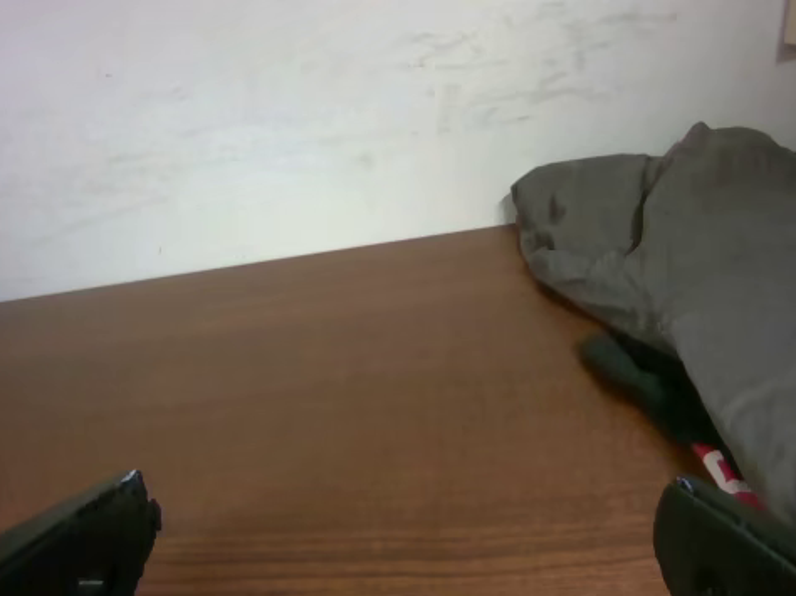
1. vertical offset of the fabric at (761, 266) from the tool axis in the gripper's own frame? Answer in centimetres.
Down: 5.7 cm
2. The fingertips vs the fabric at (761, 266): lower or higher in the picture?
Lower
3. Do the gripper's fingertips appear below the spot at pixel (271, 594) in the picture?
No
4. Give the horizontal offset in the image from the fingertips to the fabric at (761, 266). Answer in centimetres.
Right: 23.6 cm
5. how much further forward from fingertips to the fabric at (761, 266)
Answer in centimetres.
Around 26.7 cm
